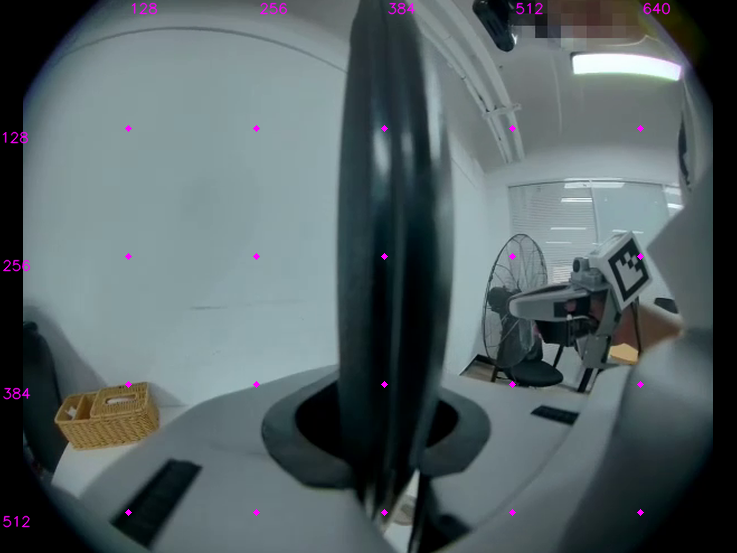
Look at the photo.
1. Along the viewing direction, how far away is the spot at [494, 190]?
189 centimetres.
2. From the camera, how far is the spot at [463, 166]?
That's 139 centimetres.
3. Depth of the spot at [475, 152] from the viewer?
Around 169 centimetres.
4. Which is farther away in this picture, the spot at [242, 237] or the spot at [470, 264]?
The farther one is the spot at [470, 264].
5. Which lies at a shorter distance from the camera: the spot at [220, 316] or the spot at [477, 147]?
Going with the spot at [220, 316].
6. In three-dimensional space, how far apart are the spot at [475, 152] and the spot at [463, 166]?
About 75 centimetres apart.
